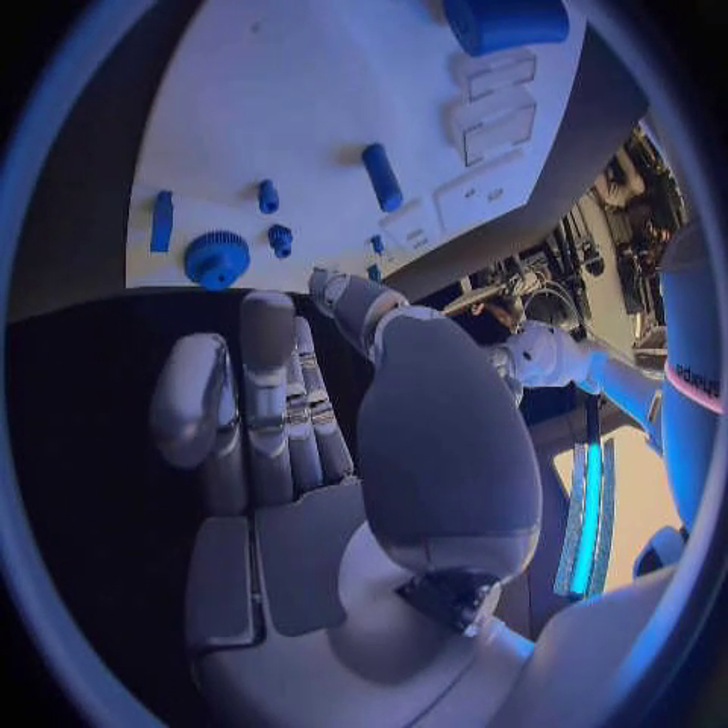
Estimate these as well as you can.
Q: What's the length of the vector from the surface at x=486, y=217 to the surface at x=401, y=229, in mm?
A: 166 mm
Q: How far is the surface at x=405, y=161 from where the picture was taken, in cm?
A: 13.0 cm
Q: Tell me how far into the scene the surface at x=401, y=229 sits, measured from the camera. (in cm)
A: 22.7 cm
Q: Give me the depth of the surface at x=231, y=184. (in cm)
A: 9.0 cm
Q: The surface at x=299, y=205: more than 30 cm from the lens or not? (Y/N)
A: N
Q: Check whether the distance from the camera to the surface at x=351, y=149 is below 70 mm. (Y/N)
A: N
